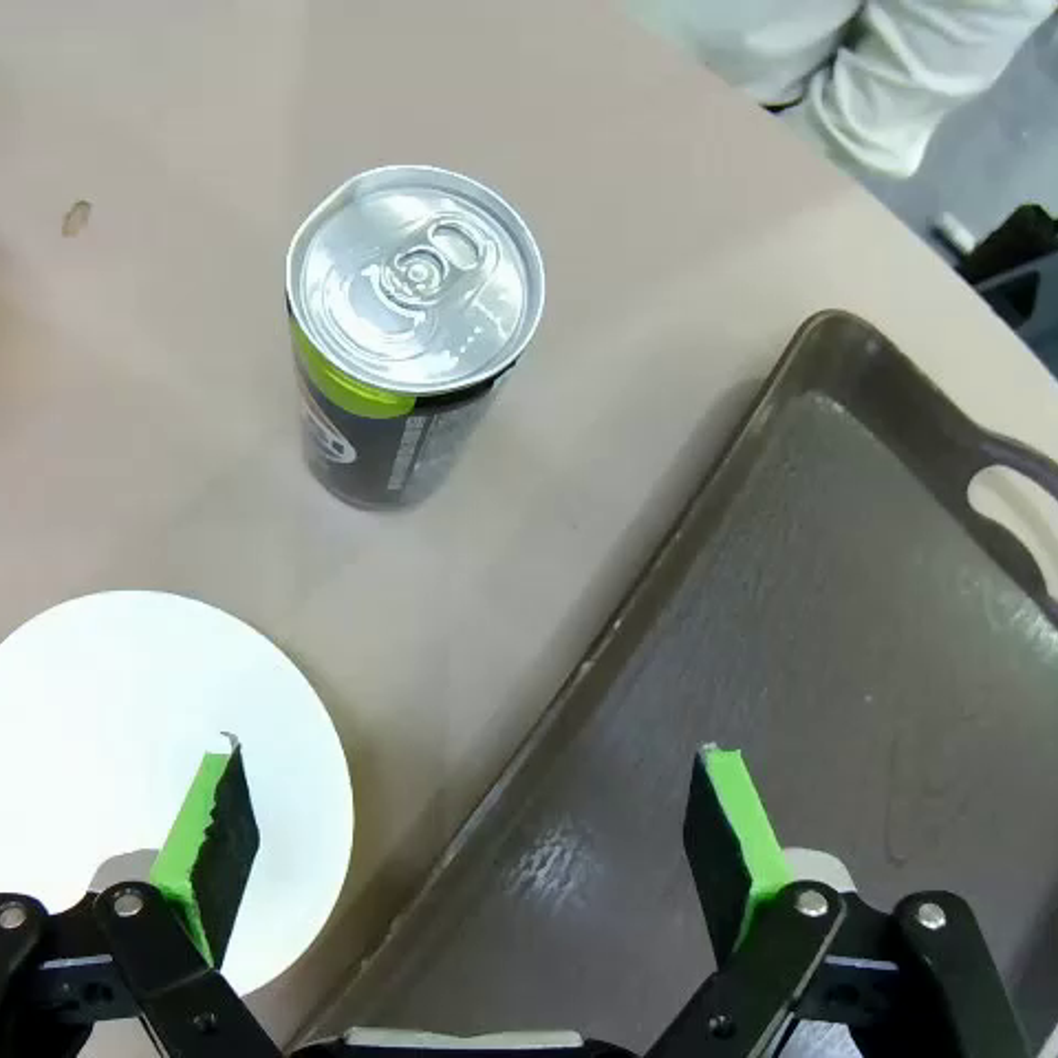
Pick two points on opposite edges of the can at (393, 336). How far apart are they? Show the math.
Physical size ≈ 4.6 cm
Endpoints: (294, 336), (530, 336)
Apparent size = 530 - 294 = 236 px
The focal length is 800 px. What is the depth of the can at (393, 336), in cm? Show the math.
Depth = focal length · physical size / apparent size = 800 · 4.6 / 236 = 15.6 cm
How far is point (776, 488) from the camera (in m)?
0.276
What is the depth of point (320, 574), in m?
0.253
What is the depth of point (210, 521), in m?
0.251
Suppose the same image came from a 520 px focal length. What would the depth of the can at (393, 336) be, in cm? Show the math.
Depth = focal length · physical size / apparent size = 520 · 4.6 / 236 = 10.1 cm
